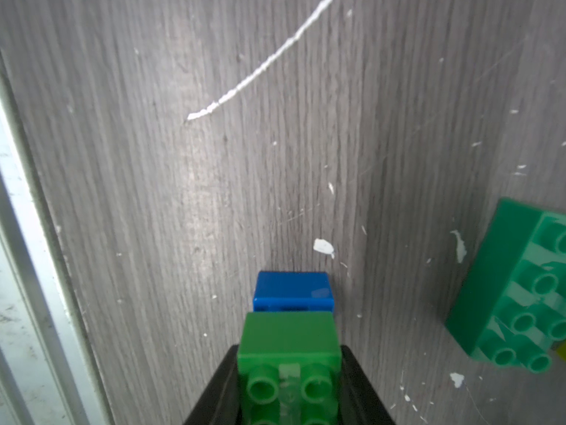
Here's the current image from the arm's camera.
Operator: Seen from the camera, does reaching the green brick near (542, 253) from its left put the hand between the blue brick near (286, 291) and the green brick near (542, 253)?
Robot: yes
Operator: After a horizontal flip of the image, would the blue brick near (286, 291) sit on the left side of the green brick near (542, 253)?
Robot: no
